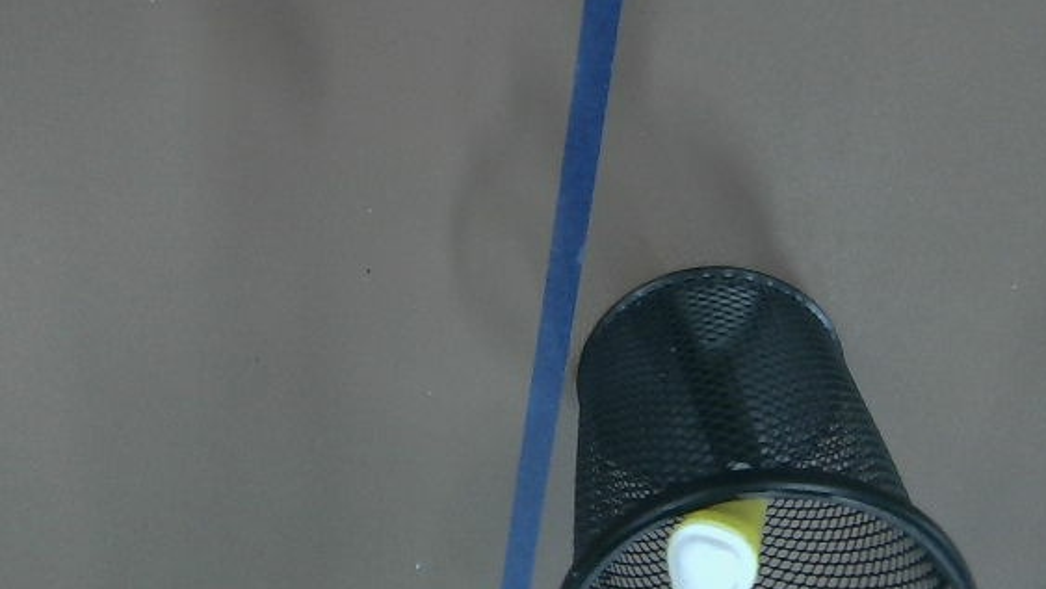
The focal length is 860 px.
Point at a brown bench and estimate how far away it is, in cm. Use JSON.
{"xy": [261, 194], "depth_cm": 24.5}
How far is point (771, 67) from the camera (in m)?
0.232
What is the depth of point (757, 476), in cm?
17.4
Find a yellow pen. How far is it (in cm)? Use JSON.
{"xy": [712, 562], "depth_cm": 15.9}
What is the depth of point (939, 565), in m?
0.175
